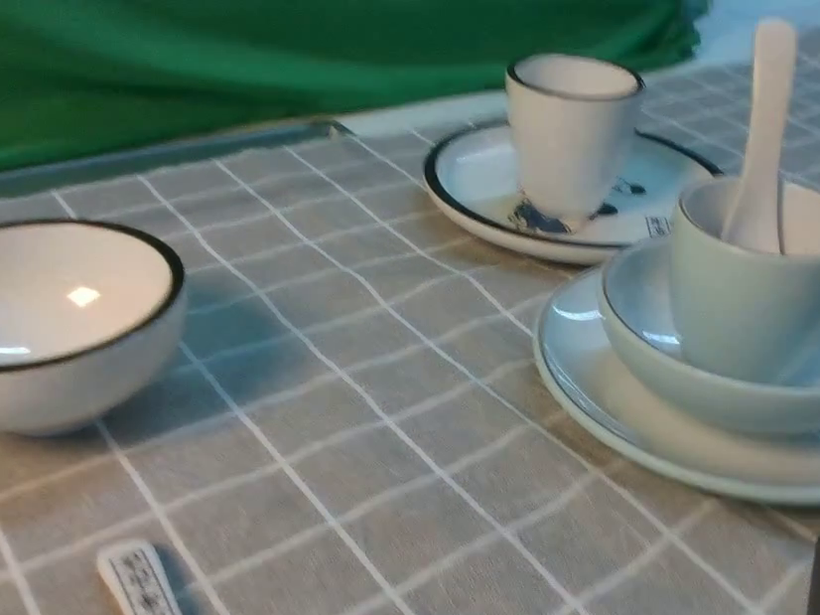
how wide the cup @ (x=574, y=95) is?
Best guess: 6.6 cm.
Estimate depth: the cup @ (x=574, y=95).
It's about 47.6 cm away.
